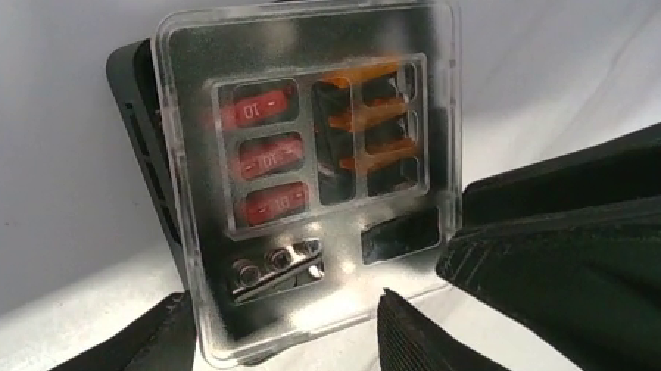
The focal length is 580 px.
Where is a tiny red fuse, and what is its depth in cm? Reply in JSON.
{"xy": [262, 108], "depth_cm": 13.9}
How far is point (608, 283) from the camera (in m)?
0.131
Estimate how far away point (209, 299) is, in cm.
14.6
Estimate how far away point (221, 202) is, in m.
0.140
